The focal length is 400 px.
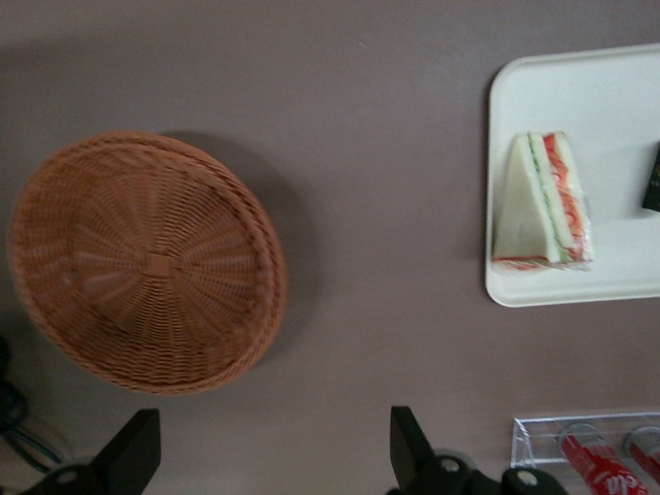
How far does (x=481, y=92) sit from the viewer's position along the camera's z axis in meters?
0.41

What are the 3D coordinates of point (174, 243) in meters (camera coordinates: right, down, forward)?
(-0.178, -0.010, 0.450)

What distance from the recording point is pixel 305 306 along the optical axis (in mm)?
483

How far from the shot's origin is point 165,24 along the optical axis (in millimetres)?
395

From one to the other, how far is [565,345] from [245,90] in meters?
0.48

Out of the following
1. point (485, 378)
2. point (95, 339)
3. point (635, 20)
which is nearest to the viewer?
point (635, 20)

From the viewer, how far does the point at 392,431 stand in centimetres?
14.0

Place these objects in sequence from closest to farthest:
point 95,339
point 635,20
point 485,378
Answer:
point 635,20 < point 95,339 < point 485,378

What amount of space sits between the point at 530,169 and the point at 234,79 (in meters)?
0.31

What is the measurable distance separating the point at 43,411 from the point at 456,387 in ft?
1.83

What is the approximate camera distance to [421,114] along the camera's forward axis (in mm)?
414

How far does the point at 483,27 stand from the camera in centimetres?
38.7

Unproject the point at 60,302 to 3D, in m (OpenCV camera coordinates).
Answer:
(-0.311, 0.057, 0.454)

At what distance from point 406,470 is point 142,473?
84mm

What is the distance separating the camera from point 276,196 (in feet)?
1.45

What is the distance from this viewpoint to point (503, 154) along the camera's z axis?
16.61 inches

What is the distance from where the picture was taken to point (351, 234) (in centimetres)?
45.4

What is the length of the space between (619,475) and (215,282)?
50.8cm

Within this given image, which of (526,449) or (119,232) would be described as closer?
(119,232)

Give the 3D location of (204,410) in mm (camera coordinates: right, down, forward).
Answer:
(-172, 212, 534)

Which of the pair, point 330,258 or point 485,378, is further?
point 485,378

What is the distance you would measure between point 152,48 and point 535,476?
1.524 feet

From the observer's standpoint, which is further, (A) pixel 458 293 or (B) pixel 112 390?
(B) pixel 112 390
